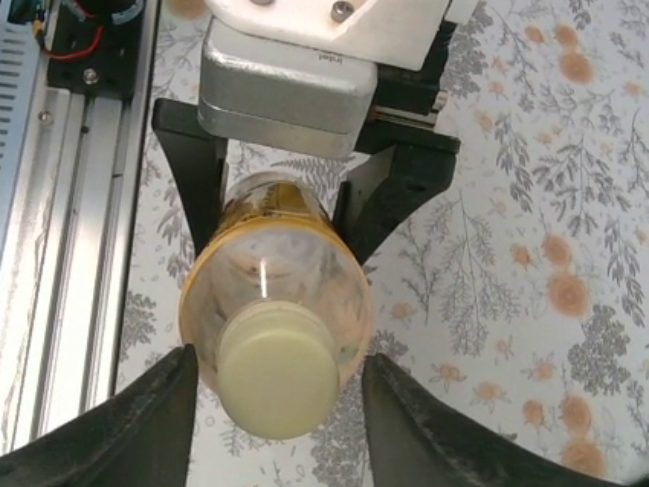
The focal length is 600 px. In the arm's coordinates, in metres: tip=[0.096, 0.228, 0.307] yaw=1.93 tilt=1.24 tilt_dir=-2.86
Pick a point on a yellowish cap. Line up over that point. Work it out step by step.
Yellowish cap: at (280, 368)
Going straight down, the gripper lands at: (278, 364)
Offset right in the picture ≈ -0.001 m
Offset up in the picture ≈ -0.002 m
Picture right, in the arm's axes = (cos(yaw), sin(yaw)) = (cos(1.93), sin(1.93)) = (-0.352, 0.936)
Picture up, in the arm's axes = (-sin(yaw), cos(yaw)) = (-0.936, -0.352)
Move = offset right · picture right + offset up · picture up = -0.001 · (-0.352, 0.936) + (-0.002) · (-0.936, -0.352) = (0.002, 0.000) m
New position = tip + move = (0.096, 0.228) + (0.002, 0.000) = (0.098, 0.228) m
Distance to move = √(0.002² + 0.000²) = 0.002 m
Lined up to begin with (within 0.02 m)? 0.002 < 0.02, so yes
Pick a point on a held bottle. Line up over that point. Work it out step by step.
Held bottle: at (277, 278)
Going straight down, the gripper lands at: (278, 364)
Offset right in the picture ≈ 0.001 m
Offset up in the picture ≈ 0.026 m
Picture right, in the arm's axes = (cos(yaw), sin(yaw)) = (cos(1.93), sin(1.93)) = (-0.352, 0.936)
Picture up, in the arm's axes = (-sin(yaw), cos(yaw)) = (-0.936, -0.352)
Move = offset right · picture right + offset up · picture up = 0.001 · (-0.352, 0.936) + 0.026 · (-0.936, -0.352) = (-0.025, -0.008) m
New position = tip + move = (0.096, 0.228) + (-0.025, -0.008) = (0.071, 0.220) m
Distance to move = √((-0.025)² + (-0.008)²) = 0.026 m
Lined up to begin with (within 0.02 m)? 0.026 ≥ 0.02, so no
